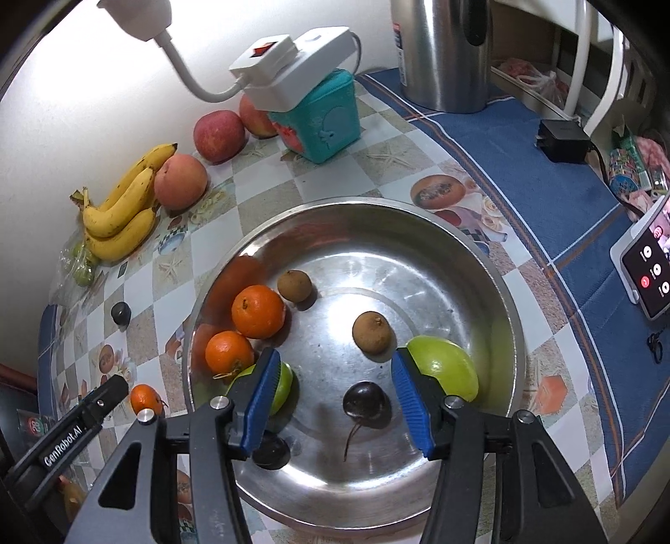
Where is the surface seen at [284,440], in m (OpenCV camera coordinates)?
(-0.036, 0.113, 0.164)

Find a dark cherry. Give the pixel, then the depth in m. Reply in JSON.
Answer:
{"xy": [365, 403], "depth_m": 0.145}

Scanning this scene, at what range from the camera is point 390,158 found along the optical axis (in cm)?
23.3

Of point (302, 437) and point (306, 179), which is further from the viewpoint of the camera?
point (306, 179)

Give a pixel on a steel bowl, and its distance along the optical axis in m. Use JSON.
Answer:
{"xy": [490, 270], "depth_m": 0.141}

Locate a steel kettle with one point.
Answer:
[440,50]

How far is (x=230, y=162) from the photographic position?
299 millimetres

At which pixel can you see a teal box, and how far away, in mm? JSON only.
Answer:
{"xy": [318, 117], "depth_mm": 199}

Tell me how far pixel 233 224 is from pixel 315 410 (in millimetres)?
195

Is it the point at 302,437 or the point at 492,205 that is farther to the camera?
the point at 492,205

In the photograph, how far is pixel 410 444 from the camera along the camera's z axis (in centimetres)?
14.5

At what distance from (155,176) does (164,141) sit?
0.302 feet

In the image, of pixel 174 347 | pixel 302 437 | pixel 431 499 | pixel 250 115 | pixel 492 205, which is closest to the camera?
pixel 431 499

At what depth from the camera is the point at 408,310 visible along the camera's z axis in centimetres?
17.8

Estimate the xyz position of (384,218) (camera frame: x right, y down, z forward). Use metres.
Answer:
(0.037, -0.051, 0.180)

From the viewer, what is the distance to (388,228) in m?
0.183

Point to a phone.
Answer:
(647, 268)

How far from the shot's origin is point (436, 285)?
176 millimetres

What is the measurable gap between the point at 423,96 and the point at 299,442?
396 millimetres

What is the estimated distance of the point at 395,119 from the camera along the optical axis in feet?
0.844

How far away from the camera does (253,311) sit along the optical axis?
17.1 cm

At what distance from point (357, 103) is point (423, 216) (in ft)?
0.786
